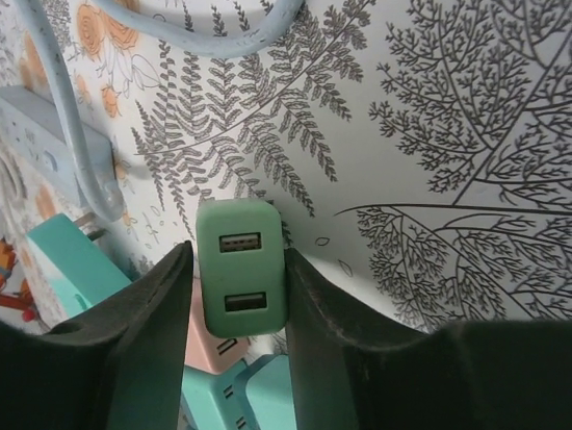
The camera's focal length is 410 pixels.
Dragging the mouse pointer from the socket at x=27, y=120 to the green plug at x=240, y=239 in this image, which way would it move, left or right?
A) right B) left
Answer: A) right
If the socket were pushed a little toward the left edge of the frame, would it get farther from the centre?
A) yes B) no
Answer: A) yes
At a constant speed, which of the green plug or the socket would the camera reach sooner if heading straight for it?
A) the green plug B) the socket
Answer: A) the green plug
